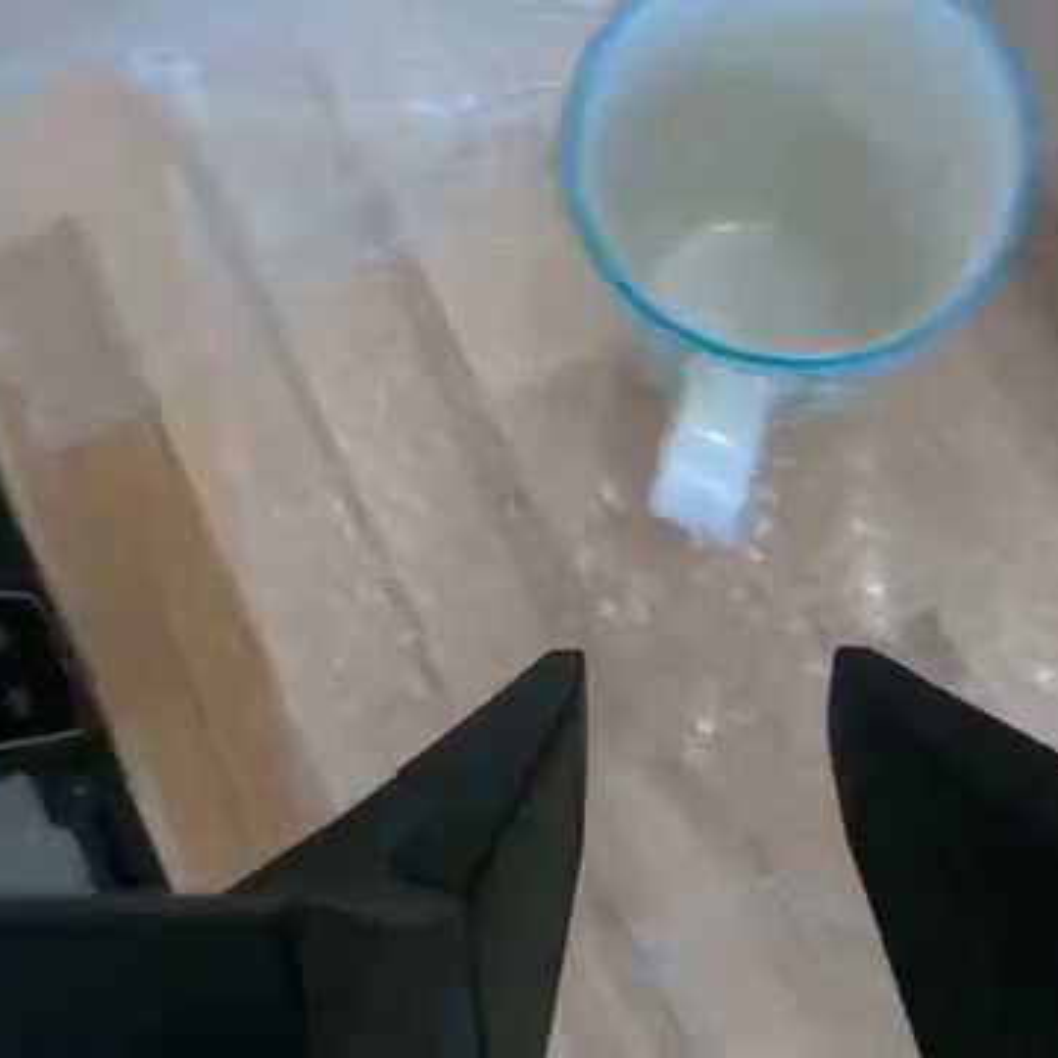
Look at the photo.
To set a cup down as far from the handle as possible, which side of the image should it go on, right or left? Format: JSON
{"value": "left"}

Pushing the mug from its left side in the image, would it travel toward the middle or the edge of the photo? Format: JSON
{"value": "the edge"}

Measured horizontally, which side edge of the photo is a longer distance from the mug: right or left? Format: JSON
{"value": "left"}

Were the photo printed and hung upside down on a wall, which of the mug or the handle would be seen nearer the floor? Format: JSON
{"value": "the mug"}

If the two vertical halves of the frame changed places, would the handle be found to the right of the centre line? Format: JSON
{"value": "no"}

